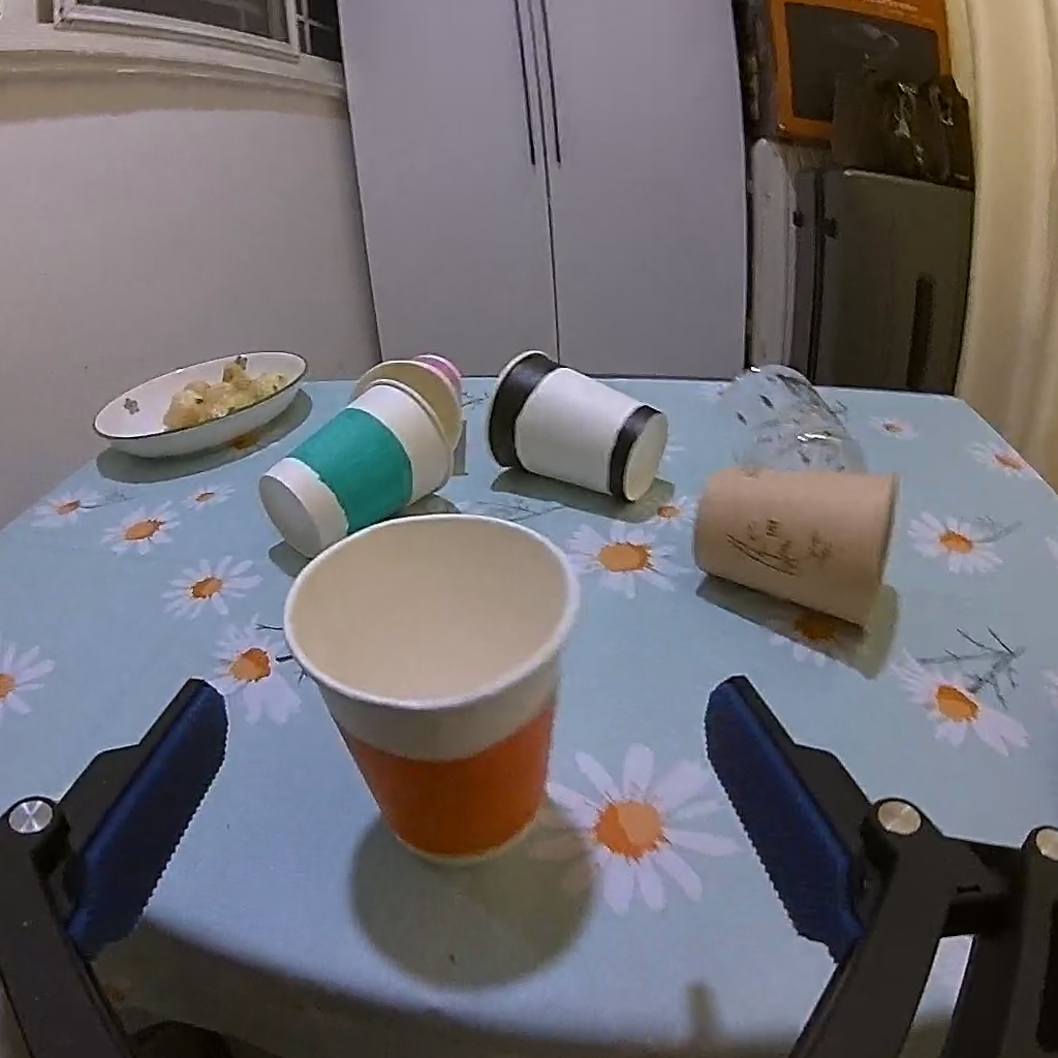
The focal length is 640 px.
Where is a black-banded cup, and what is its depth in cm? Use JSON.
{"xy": [579, 436], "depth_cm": 34.6}
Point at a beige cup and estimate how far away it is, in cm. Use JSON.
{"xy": [796, 539], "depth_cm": 23.5}
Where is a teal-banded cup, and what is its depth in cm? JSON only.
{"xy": [356, 472], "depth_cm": 32.6}
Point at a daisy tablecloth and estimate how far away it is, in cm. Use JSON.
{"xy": [677, 638], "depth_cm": 26.0}
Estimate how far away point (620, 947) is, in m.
0.15
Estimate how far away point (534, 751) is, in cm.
15.6
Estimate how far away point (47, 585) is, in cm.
34.3
